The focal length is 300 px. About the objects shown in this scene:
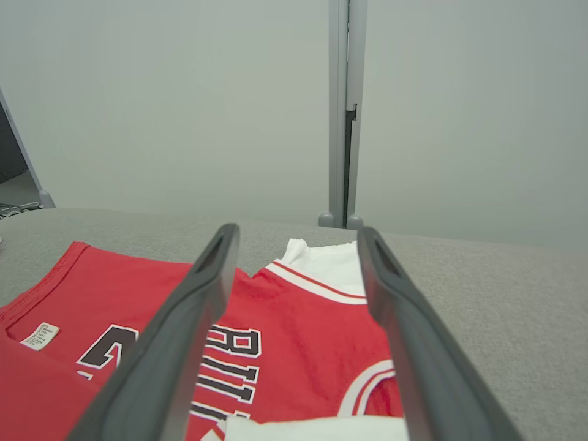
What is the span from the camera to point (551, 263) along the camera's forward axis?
35.4 cm

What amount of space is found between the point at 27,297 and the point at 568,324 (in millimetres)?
546

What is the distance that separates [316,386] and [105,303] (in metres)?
0.233

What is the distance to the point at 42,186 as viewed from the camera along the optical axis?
1.006 meters

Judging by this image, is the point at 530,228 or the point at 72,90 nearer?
the point at 530,228

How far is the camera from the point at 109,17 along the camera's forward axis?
672 millimetres

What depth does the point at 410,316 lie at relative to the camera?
0.073 metres

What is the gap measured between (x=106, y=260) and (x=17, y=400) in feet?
0.577

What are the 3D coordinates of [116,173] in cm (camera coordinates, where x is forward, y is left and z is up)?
(88.3, 52.0, 14.0)

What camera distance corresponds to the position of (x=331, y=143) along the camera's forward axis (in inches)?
26.28

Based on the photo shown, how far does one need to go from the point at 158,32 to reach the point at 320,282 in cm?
68.0

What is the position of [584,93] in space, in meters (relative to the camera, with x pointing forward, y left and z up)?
(0.490, -0.514, 0.225)

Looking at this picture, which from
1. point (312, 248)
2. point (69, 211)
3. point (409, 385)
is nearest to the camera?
point (409, 385)

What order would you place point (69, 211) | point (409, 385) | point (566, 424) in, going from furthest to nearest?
point (69, 211) > point (566, 424) > point (409, 385)

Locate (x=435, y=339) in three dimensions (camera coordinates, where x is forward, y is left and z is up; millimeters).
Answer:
(67, -32, -27)

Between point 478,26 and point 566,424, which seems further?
point 478,26

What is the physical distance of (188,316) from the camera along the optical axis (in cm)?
7.2

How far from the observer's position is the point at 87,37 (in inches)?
27.93

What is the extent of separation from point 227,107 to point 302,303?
21.73 inches

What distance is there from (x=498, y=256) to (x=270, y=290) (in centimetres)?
29.2

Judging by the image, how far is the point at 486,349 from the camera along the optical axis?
24.5cm

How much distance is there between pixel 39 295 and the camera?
1.053 feet
